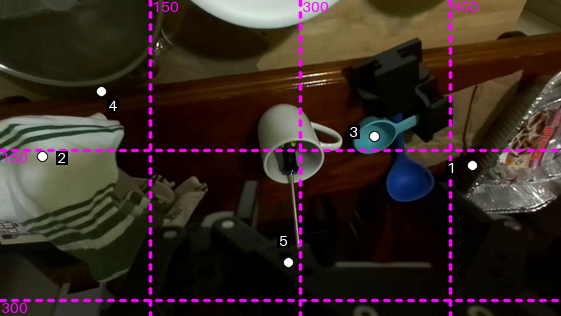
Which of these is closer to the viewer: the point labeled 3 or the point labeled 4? The point labeled 4.
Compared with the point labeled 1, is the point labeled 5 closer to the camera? Yes.
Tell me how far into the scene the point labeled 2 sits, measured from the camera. Approximately 37.5 cm.
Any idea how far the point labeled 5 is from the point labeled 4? Approximately 45.9 cm.
